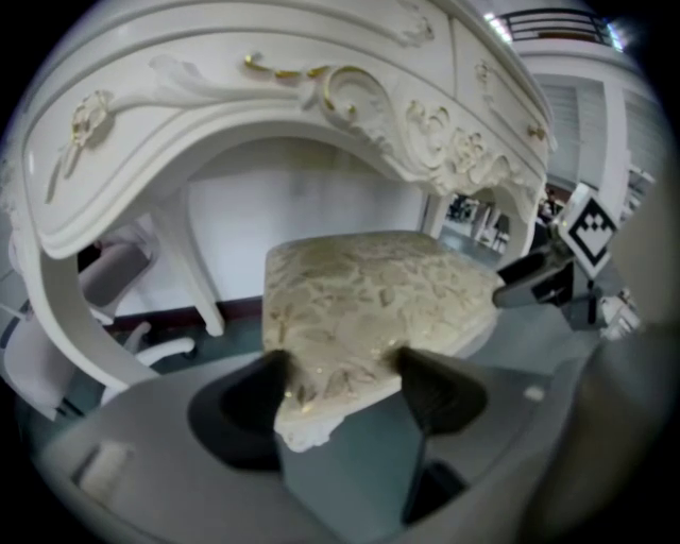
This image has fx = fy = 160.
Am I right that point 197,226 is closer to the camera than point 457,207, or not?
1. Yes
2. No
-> 1. Yes
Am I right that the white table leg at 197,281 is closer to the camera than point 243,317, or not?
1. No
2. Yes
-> 2. Yes
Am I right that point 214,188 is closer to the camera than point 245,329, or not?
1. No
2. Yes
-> 2. Yes
